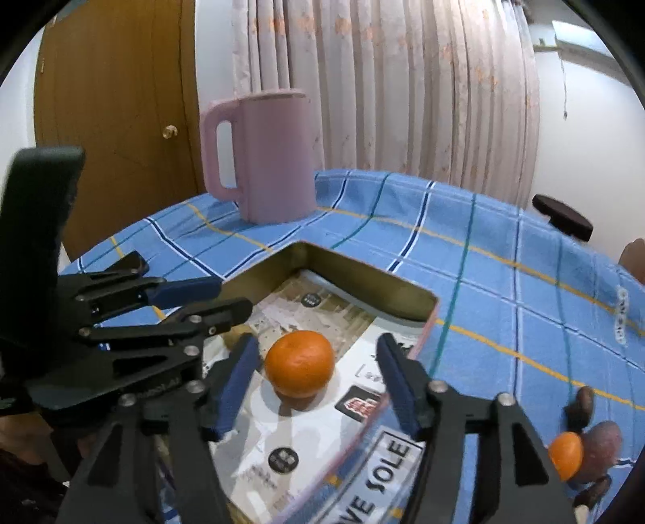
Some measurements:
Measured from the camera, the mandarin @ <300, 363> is 5.4 inches away.
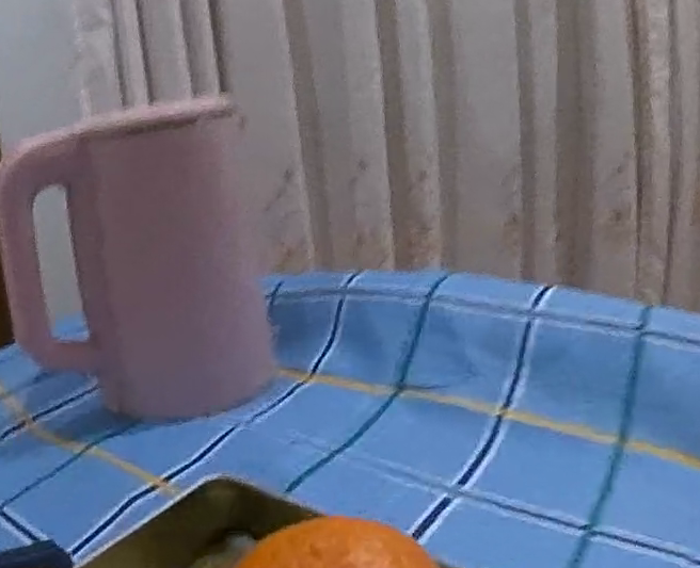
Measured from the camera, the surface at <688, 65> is 56.0 inches away.
